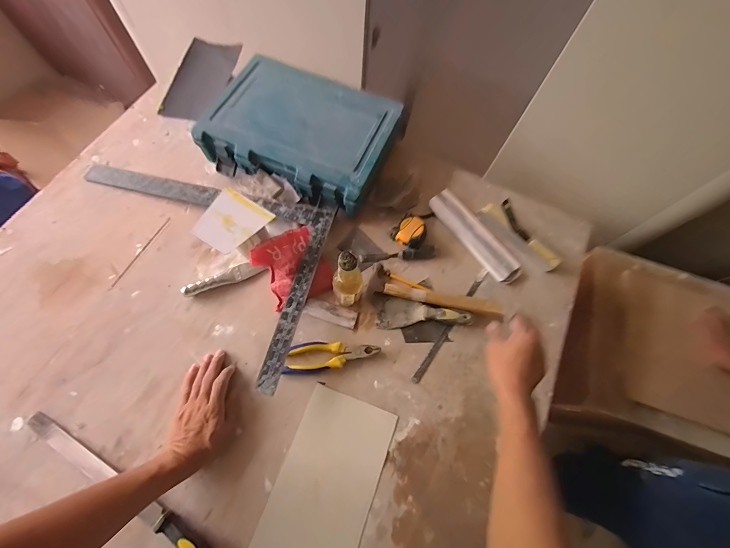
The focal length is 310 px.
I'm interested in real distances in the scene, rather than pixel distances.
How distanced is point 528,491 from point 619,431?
1.006 meters

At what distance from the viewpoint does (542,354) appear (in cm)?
48.2

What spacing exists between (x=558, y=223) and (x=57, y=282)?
44.38 inches

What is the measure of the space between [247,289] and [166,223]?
259 millimetres

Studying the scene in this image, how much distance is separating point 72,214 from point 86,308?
0.761 feet

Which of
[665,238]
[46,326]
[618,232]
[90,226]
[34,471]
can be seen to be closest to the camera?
[34,471]

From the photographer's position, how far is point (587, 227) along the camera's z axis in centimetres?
76.7

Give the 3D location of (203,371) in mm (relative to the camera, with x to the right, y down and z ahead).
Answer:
(-307, 184, 591)

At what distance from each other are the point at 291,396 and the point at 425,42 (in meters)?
1.758

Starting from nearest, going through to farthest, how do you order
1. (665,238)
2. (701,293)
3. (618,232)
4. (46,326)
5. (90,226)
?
(46,326), (90,226), (701,293), (618,232), (665,238)

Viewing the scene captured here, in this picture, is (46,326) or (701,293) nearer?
(46,326)

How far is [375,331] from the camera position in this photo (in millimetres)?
661

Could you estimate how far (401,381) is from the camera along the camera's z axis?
62.5 centimetres

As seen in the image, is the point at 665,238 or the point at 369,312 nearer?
the point at 369,312

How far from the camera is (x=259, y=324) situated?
25.69 inches

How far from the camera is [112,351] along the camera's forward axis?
61.5 cm

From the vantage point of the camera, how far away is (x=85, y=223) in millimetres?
702

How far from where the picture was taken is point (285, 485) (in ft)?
1.798

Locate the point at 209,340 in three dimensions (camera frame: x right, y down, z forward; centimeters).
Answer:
(-31.8, 13.5, 63.7)

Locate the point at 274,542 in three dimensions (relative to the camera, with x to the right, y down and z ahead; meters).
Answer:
(-0.152, 0.447, 0.521)

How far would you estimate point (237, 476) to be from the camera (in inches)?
21.82

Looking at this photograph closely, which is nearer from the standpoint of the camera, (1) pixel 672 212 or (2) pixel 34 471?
(2) pixel 34 471

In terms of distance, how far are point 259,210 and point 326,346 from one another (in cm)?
29.7
